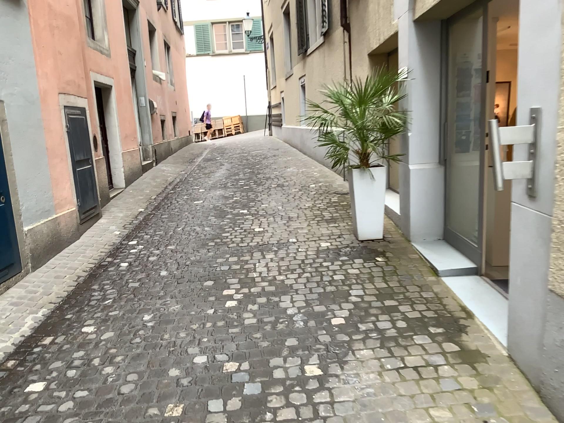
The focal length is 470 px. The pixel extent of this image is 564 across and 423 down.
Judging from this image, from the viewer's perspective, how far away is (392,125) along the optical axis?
4176 millimetres

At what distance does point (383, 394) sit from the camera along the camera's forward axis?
7.34 feet

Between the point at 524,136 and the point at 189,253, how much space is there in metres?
3.19

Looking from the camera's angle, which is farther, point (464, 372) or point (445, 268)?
point (445, 268)

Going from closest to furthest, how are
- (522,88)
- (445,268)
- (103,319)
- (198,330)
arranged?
1. (522,88)
2. (198,330)
3. (103,319)
4. (445,268)

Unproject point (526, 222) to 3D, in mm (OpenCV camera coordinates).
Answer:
(1136, 49, 2139)

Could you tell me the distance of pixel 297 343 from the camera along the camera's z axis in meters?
2.74

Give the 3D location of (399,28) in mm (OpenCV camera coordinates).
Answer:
(1088, -1639, 4203)

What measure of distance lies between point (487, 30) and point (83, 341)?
12.8ft

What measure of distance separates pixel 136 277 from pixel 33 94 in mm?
1871

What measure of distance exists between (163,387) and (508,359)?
70.9 inches

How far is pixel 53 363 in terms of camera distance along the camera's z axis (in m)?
2.71

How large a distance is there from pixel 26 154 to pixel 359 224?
3.01 m

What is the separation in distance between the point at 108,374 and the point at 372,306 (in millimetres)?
1688

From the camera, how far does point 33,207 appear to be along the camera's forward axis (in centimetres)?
400

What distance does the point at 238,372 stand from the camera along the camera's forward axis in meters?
2.50

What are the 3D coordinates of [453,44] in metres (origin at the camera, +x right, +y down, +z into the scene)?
(1.57, -1.49, 4.17)

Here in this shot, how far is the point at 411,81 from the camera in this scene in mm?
4133

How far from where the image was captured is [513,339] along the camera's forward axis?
2416 millimetres

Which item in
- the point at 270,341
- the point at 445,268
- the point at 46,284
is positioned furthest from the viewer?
the point at 46,284

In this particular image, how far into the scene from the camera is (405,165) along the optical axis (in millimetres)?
4367

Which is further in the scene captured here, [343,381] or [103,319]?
[103,319]

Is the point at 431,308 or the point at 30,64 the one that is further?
the point at 30,64
